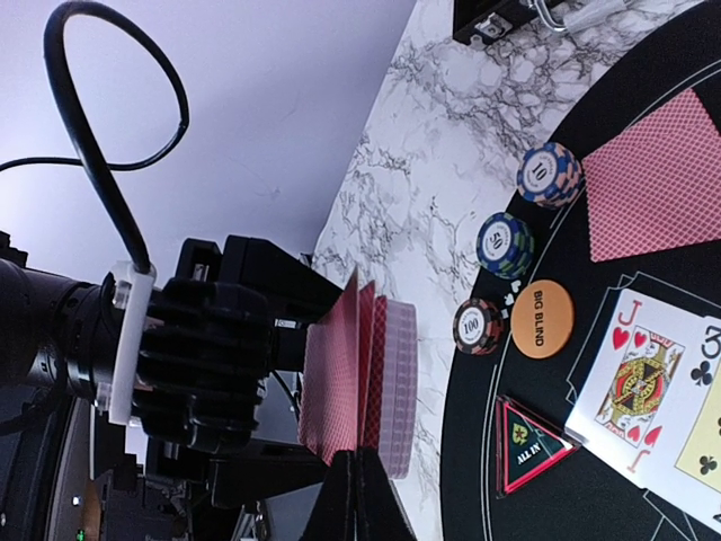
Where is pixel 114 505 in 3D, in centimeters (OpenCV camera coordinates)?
(-200.1, 200.7, 244.2)

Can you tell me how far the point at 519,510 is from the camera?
19.7 cm

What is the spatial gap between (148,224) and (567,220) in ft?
2.10

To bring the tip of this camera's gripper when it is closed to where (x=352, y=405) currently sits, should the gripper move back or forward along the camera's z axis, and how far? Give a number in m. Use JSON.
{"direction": "forward", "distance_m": 0.036}

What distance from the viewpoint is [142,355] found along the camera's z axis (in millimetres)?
69

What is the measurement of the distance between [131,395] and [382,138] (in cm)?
47.7

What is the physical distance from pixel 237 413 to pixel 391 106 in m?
0.49

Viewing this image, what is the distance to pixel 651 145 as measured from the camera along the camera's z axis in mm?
165

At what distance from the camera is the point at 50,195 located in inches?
20.73

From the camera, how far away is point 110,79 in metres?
0.46

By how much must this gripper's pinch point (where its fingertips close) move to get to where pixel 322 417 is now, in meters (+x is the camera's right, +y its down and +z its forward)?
(-0.013, 0.010, 0.060)

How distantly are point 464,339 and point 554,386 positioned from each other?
7.8 centimetres

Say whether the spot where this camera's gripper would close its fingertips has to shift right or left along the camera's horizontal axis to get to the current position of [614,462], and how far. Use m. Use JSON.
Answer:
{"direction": "right", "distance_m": 0.136}

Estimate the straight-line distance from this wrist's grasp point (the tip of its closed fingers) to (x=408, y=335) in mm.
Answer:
51

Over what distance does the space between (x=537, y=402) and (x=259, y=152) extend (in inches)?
21.34

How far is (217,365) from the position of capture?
67 millimetres

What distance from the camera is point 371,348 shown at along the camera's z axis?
0.426 ft

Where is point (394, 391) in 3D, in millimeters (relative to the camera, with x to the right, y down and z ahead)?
(15, 41, 124)

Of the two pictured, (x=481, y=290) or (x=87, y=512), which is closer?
(x=481, y=290)

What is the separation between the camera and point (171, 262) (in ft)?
2.25

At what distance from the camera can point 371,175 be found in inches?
19.81

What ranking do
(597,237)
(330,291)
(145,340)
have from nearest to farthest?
(145,340), (330,291), (597,237)

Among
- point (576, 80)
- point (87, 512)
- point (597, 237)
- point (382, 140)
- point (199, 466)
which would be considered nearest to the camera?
point (199, 466)

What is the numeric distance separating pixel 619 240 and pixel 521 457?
14.1cm

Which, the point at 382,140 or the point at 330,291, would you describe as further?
the point at 382,140

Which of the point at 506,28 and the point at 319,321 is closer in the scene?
the point at 319,321

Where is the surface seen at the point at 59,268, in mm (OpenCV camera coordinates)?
(-571, 2, 614)
